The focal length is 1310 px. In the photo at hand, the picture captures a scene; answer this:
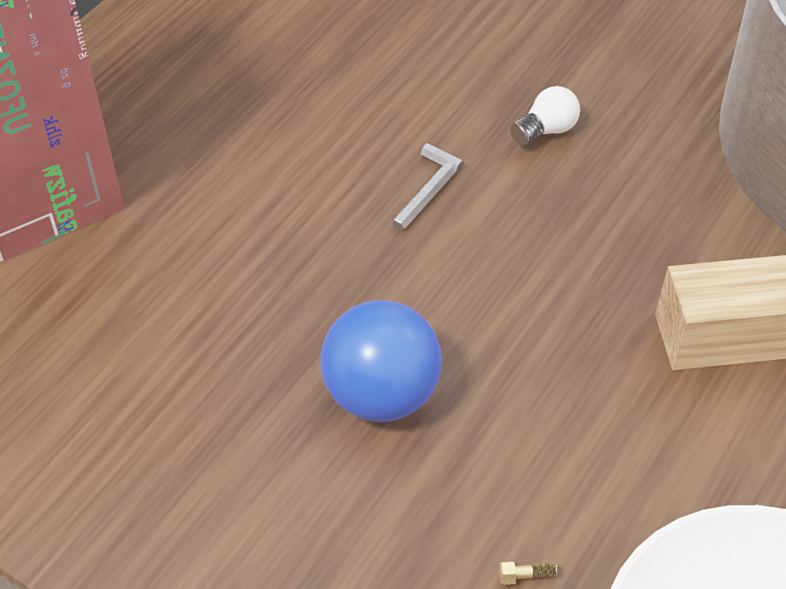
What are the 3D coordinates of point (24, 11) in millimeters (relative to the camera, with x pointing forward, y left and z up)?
(584, 164, 126)

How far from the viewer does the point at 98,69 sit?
775 millimetres

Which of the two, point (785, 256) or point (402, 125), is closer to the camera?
point (785, 256)

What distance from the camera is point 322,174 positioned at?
72.5 centimetres

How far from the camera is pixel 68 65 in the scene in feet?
2.028

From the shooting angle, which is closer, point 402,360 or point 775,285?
point 402,360

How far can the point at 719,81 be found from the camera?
772 millimetres

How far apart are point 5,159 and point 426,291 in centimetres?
21.9

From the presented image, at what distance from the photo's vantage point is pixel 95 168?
67.5 cm

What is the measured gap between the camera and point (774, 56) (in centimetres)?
64.7

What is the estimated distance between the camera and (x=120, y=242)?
0.694m

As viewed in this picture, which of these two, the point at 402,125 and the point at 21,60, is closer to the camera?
the point at 21,60

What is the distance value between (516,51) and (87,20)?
263mm

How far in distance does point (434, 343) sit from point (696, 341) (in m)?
0.129

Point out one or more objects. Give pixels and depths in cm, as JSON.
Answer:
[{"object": "hex key", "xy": [431, 186], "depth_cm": 71.0}, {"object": "ball", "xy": [381, 361], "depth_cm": 58.5}]

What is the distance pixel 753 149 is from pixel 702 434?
0.166m

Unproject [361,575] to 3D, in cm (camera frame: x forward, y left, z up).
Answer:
(57.8, 1.4, -12.4)

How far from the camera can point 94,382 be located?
64.0cm
